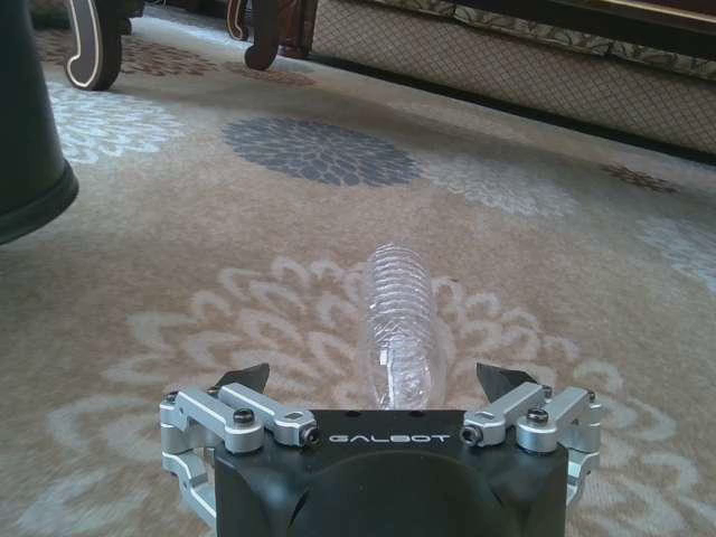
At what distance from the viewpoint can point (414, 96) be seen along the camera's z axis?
159.6 cm

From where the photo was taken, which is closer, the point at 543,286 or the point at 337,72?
the point at 543,286

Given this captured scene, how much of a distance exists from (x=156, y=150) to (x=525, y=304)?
559mm

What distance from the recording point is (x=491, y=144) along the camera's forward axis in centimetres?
115.1

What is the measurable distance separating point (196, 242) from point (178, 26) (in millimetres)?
1957

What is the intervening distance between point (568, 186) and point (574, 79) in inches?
34.25

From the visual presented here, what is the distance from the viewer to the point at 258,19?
1373mm

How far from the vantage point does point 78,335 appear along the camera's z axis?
0.318m

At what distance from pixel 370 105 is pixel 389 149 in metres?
0.442

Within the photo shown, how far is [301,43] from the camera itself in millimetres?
1805

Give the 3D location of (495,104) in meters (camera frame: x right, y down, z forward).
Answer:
(0.567, -0.663, 1.738)

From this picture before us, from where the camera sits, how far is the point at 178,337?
1.102 ft

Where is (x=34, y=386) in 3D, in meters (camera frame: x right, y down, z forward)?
(-0.200, 0.073, 0.274)

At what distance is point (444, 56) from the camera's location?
5.462 ft

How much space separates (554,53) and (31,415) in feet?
5.894

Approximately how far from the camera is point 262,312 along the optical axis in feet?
1.251

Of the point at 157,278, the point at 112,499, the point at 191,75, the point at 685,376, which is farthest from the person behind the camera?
the point at 191,75

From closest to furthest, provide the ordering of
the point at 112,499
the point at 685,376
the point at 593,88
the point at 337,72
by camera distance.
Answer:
the point at 112,499 → the point at 685,376 → the point at 593,88 → the point at 337,72

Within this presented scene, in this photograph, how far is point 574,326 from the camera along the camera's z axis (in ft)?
1.516

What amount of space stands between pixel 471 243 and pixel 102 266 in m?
0.435

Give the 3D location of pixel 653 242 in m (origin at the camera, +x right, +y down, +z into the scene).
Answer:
(0.515, -0.049, 0.742)

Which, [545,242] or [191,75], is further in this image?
[191,75]

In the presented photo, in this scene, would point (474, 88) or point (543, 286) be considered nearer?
point (543, 286)
